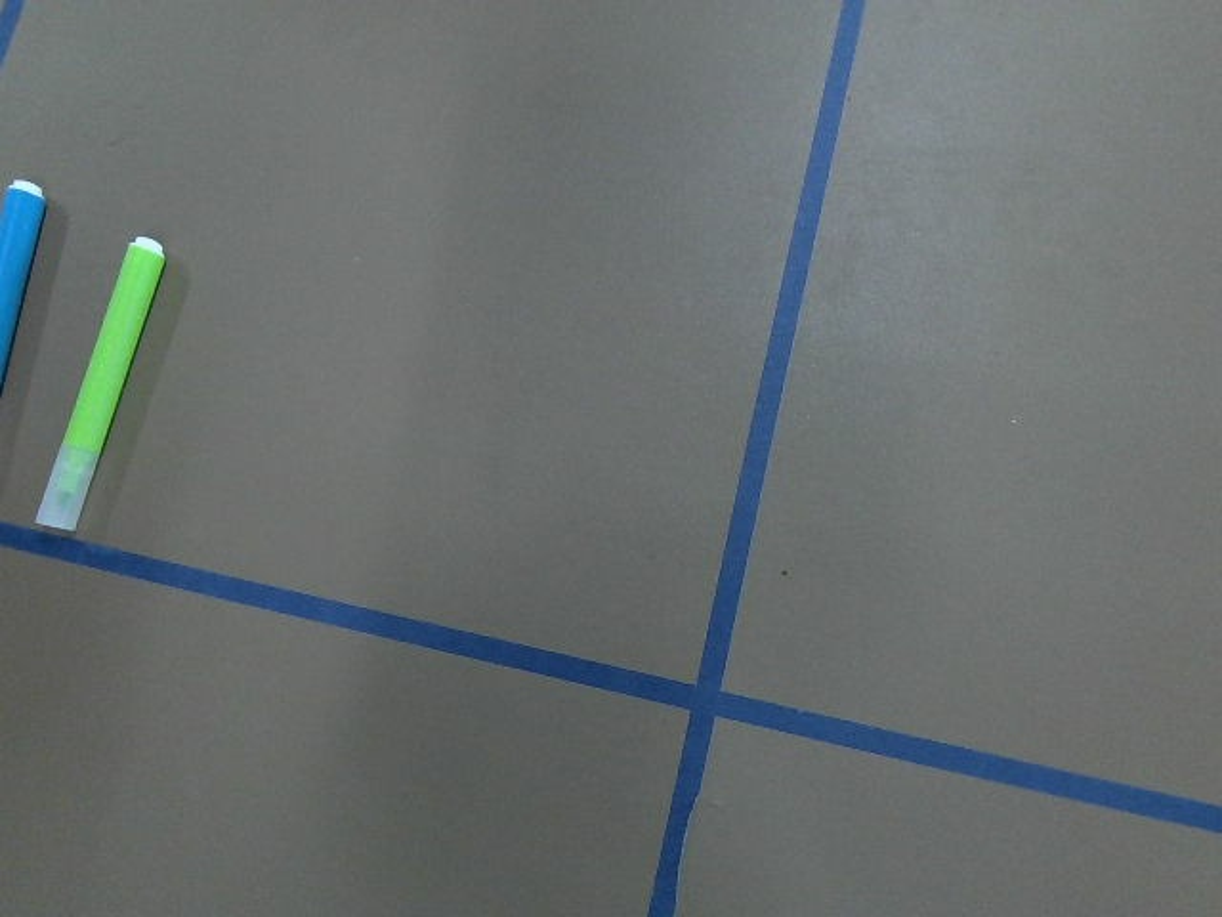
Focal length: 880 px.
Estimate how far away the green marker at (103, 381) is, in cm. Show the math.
Real span ≈ 13.3 cm
Opposite edges: (54, 527), (152, 239)
Apparent span = √((152 - 54)² + (527 - 239)²) = 304 px
Distance from the camera = focal length · real span / apparent span = 880 · 13.3 / 304 = 38.5 cm
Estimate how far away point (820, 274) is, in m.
0.39
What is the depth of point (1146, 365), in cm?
37.0
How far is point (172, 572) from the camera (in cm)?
37.9
